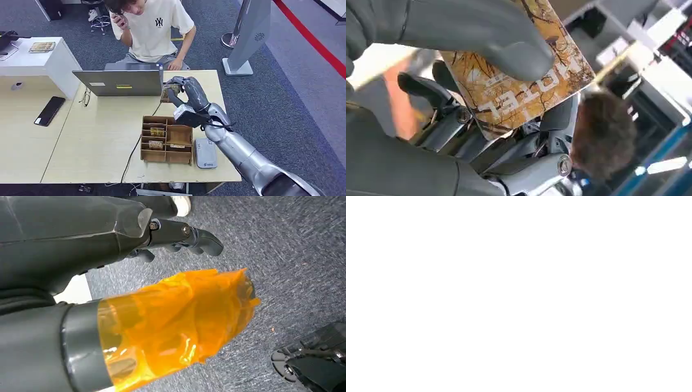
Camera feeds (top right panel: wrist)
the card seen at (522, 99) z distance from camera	12.2 cm
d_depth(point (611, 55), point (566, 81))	300.7 cm
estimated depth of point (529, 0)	12.0 cm
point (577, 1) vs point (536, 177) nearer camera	point (536, 177)
